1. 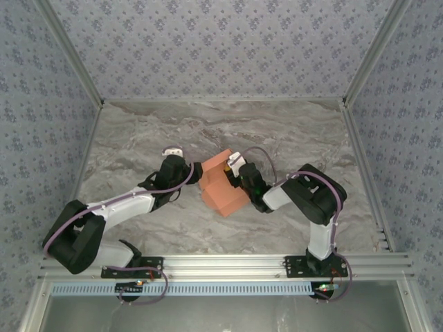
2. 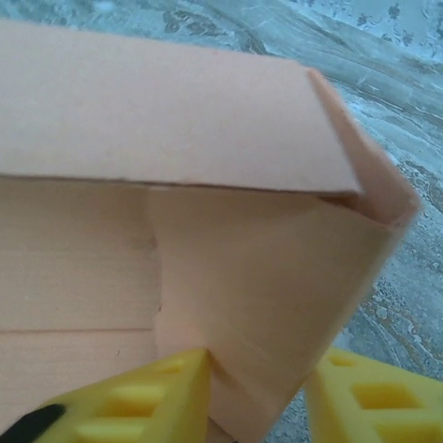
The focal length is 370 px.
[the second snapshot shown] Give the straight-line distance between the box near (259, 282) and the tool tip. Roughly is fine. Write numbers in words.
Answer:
Four centimetres
